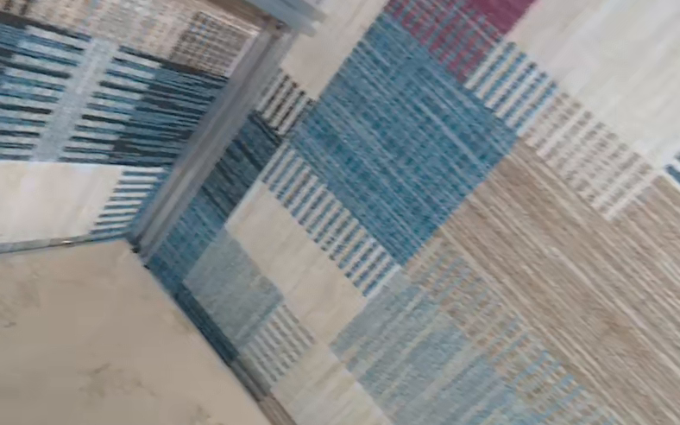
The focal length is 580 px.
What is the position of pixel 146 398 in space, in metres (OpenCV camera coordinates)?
(-0.213, 0.190, 0.602)

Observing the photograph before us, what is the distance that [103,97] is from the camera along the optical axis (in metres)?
0.610

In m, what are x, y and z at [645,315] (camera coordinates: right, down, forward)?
(0.309, 0.102, 0.617)

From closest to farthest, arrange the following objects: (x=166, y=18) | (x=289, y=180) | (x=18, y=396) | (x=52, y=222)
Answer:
(x=18, y=396) → (x=166, y=18) → (x=52, y=222) → (x=289, y=180)

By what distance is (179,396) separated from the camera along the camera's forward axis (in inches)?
25.04

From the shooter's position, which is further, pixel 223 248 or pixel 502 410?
pixel 223 248

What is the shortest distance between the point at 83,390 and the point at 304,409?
318 millimetres

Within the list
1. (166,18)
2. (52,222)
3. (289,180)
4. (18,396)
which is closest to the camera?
(18,396)

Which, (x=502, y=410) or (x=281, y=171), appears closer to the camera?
(x=502, y=410)

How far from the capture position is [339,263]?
744 millimetres

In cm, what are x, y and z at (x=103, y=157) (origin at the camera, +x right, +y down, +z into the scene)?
(-28.3, -5.8, 67.1)

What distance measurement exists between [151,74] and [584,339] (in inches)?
21.37

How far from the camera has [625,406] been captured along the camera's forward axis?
2.057 feet

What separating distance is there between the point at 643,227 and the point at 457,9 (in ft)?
0.953

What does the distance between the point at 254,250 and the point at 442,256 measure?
0.258 m

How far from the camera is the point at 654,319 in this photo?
0.614 metres

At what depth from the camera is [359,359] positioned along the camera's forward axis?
741 mm

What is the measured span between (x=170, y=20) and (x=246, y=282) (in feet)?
1.113

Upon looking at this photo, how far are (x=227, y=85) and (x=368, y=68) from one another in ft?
0.608

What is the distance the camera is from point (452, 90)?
2.232 ft

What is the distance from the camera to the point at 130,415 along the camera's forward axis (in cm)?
56.9

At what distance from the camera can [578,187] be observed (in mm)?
635

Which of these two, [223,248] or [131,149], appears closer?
[131,149]
